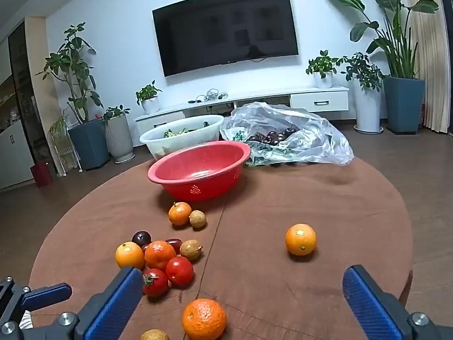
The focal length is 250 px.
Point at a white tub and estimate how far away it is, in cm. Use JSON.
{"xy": [160, 144], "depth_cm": 55.3}
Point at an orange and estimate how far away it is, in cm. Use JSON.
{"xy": [204, 315], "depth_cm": 18.5}
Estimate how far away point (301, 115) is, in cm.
50.6
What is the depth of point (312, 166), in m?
0.482
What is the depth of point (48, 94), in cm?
225.3
